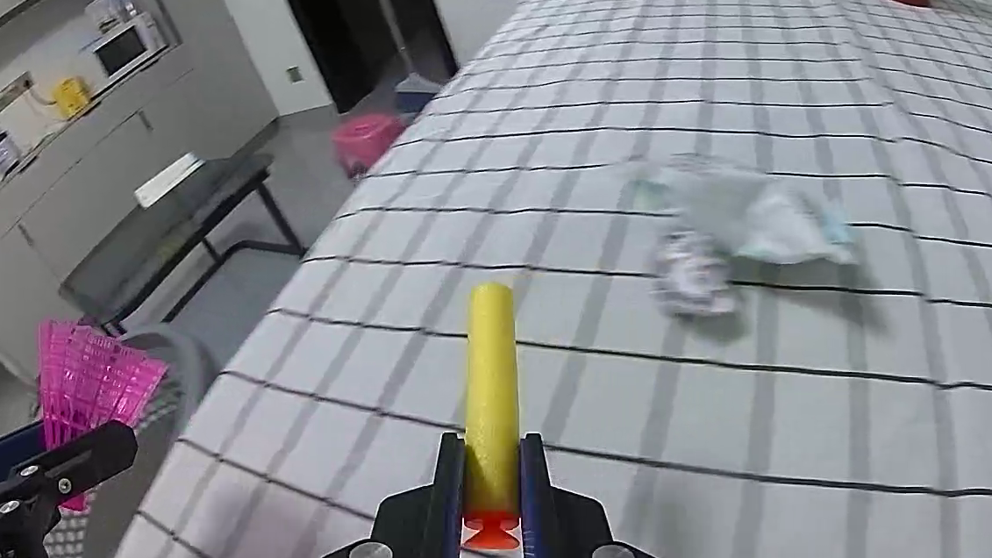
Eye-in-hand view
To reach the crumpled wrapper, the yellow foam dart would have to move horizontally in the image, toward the right.
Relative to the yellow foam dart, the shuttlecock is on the left in the image.
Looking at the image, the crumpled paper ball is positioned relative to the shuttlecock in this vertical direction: up.
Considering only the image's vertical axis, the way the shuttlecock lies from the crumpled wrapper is down.
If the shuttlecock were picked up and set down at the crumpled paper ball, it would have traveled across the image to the right.
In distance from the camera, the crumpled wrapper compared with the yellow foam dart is farther.
